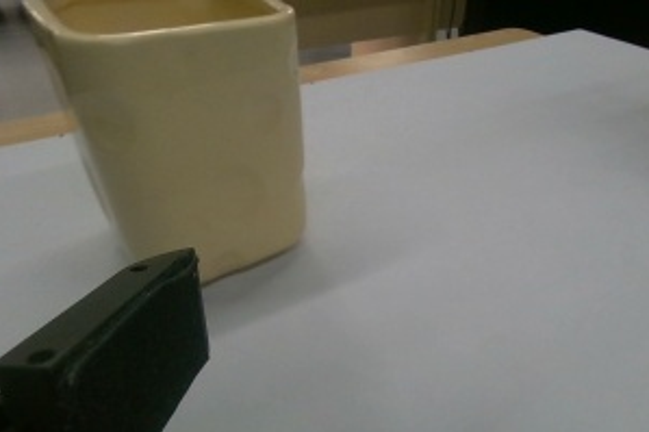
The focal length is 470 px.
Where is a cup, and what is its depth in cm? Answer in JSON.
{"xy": [176, 70], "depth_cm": 15.6}
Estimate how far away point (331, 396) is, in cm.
18.0
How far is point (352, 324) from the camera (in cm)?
20.9
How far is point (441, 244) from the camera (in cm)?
25.5
